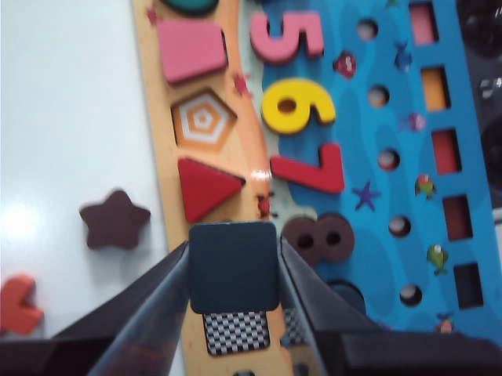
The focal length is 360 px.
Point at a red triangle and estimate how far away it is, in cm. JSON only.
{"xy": [205, 188], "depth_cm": 17.7}
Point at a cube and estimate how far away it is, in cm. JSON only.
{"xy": [234, 265], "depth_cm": 12.0}
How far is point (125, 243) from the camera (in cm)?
17.3
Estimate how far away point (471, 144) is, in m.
0.191
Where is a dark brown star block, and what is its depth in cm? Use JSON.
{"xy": [114, 218], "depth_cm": 17.2}
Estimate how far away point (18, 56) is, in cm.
17.2
